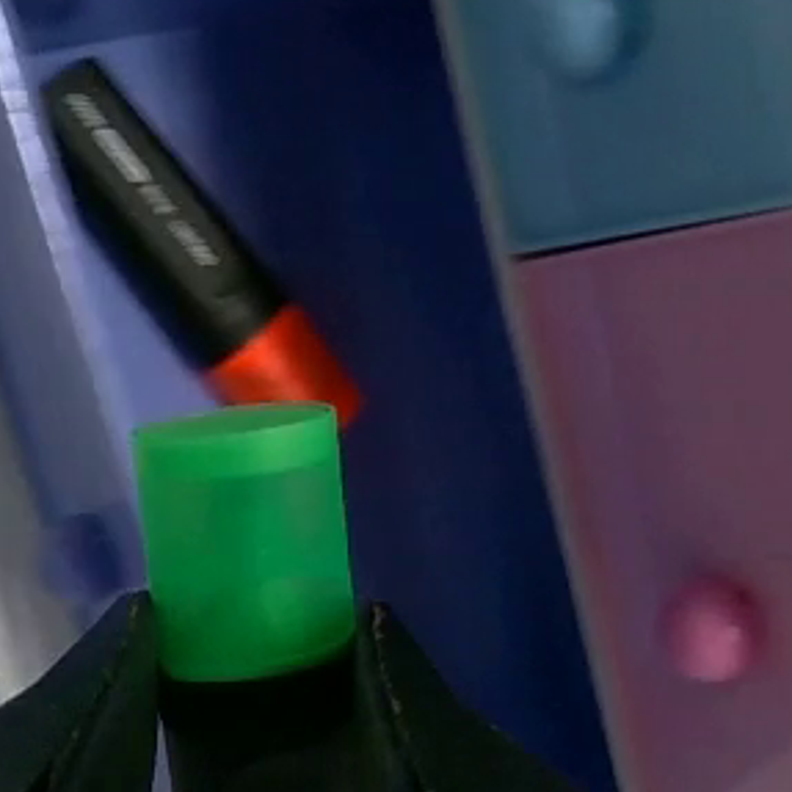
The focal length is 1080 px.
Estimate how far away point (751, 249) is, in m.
0.169
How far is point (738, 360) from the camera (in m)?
0.179
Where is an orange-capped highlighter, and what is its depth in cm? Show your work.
Position in the image: (177, 246)
Edge pixels: (141, 297), (230, 227)
Size in the image = √((230 - 141)² + (297 - 227)²) = 113 px
True size ≈ 2.7 cm
Depth = focal length · true size / size in the image = 1080 · 2.7 / 113 = 25.8 cm
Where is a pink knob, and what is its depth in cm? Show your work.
Position in the image: (710, 614)
Edge pixels: (713, 578), (713, 682)
Size in the image = 682 - 578 = 104 px
True size ≈ 1.9 cm
Depth = focal length · true size / size in the image = 1080 · 1.9 / 104 = 19.7 cm
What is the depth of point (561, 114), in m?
0.191
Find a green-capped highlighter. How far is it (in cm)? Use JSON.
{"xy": [238, 487], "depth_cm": 12.6}
